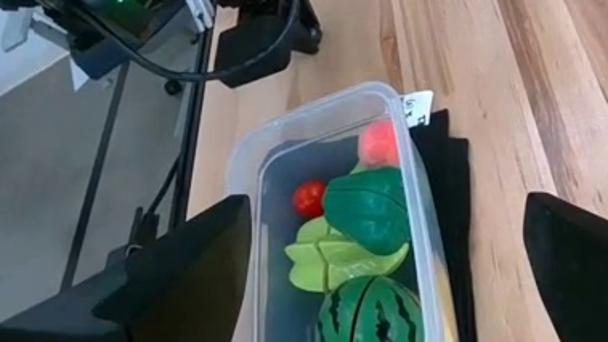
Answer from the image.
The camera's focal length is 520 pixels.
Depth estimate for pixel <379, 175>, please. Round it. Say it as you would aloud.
twenty-eight centimetres
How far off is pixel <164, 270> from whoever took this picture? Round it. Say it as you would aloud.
seven centimetres
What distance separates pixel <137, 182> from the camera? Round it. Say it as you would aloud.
two hundred five centimetres
